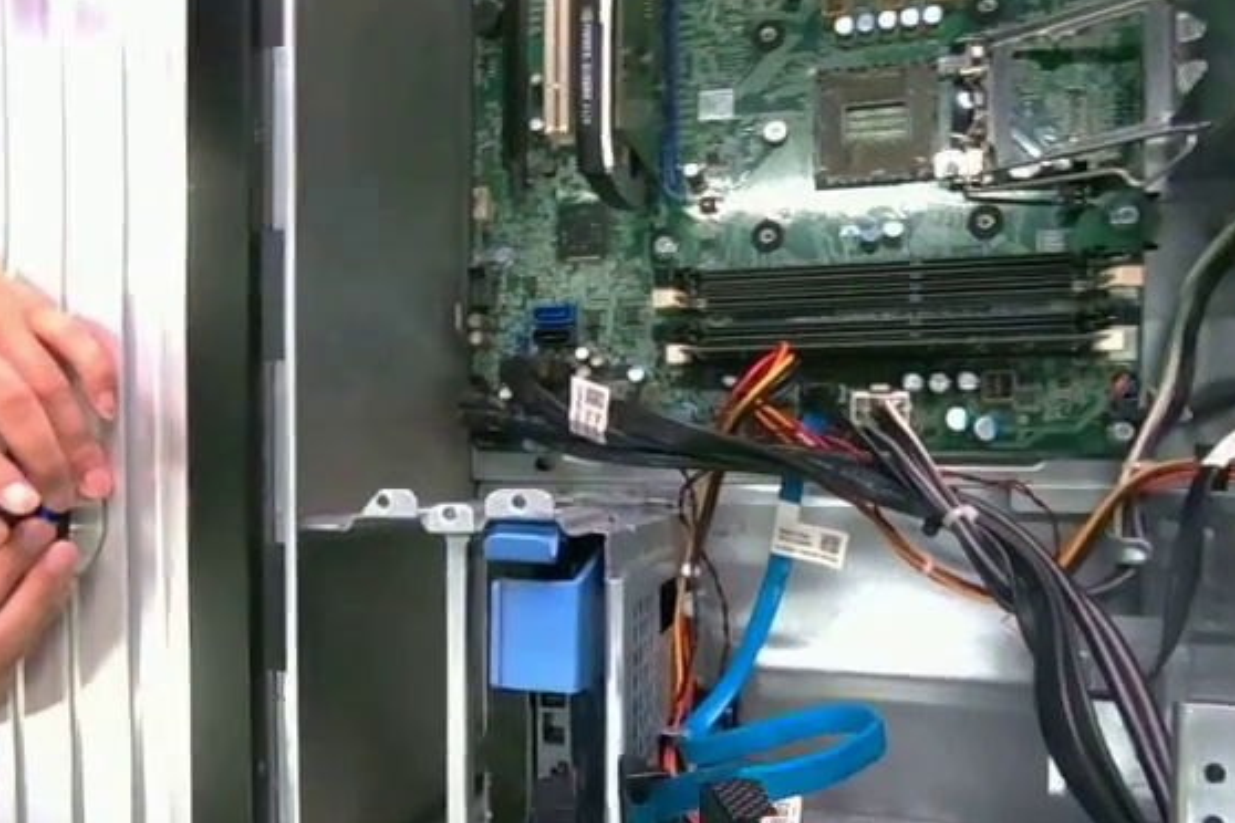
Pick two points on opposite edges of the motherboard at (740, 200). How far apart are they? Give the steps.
True span ≈ 24.4 cm
Endpoints: (474, 200), (1152, 200)
Span in the image = 1152 - 474 = 678 px
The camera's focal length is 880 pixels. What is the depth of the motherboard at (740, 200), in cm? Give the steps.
Distance from the camera = focal length * true span / span in the image = 880 * 24.4 / 678 = 31.7 cm
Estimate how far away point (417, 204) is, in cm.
30.5
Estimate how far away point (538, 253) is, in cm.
35.2
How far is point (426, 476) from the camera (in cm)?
32.1
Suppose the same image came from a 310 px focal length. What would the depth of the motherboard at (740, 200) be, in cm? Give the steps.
Distance from the camera = focal length * true span / span in the image = 310 * 24.4 / 678 = 11.2 cm
